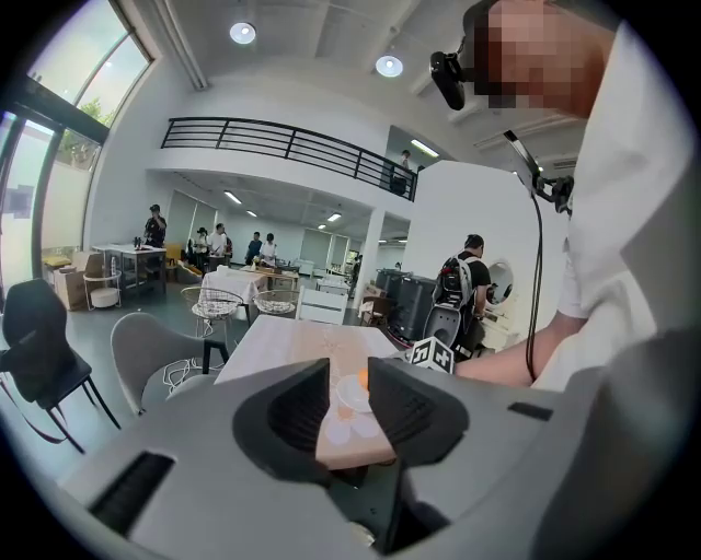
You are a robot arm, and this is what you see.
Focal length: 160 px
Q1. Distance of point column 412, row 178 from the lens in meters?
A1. 3.67 metres.

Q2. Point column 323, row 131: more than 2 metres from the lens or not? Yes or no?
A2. Yes.

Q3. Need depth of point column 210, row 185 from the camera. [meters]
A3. 3.35 metres.

